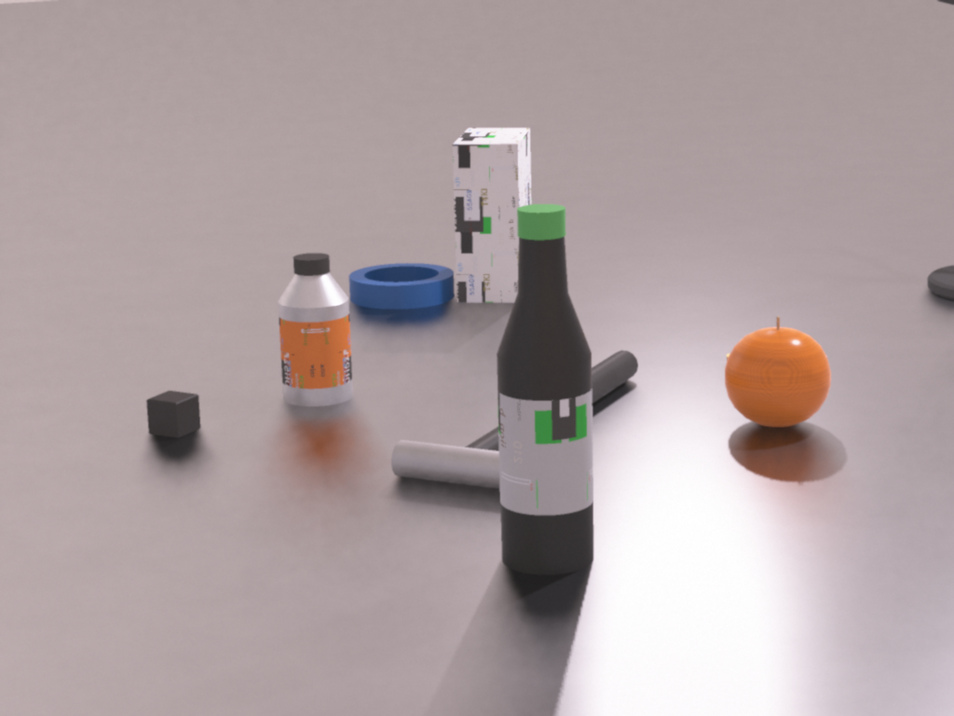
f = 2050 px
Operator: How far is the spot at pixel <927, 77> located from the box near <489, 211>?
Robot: 1.87 metres
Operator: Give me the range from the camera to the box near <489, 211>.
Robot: 2.02 metres
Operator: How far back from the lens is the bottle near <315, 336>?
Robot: 1.69 metres
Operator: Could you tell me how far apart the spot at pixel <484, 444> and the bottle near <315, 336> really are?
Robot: 0.24 metres
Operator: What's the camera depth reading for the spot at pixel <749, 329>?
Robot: 1.92 metres
